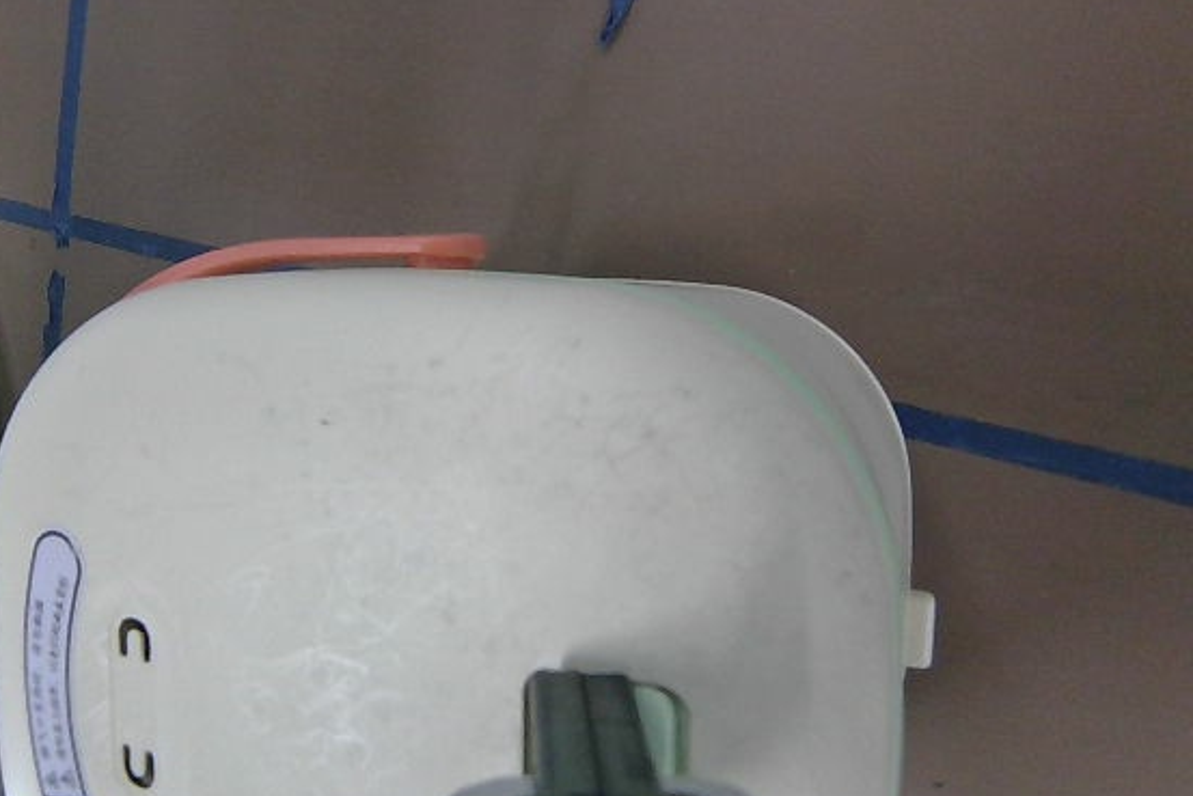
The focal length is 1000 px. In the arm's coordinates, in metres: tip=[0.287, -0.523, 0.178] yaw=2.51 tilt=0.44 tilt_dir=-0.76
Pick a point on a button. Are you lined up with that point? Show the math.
Button: at (680, 730)
Where the gripper would land: (783, 529)
Error right in the image ≈ 0.015 m (measured parallel to the ground, though from here the point appears left of the landing spot)
Error up in the image ≈ 0.002 m
Image right, in the arm's axes = (cos(yaw), sin(yaw)) = (cos(2.51), sin(2.51)) = (-0.807, 0.590)
Image up, in the arm's axes = (-sin(yaw), cos(yaw)) = (-0.590, -0.807)
Move = error right × image right + error up × image up = 0.015 × (-0.807, 0.590) + 0.002 × (-0.590, -0.807) = (-0.013, 0.007) m
Goal = tip + move = (0.287, -0.523) + (-0.013, 0.007) = (0.274, -0.516) m
Distance to move = √((-0.013)² + 0.007²) = 0.015 m
Lined up (within 0.02 m)? 0.015 < 0.02, so yes
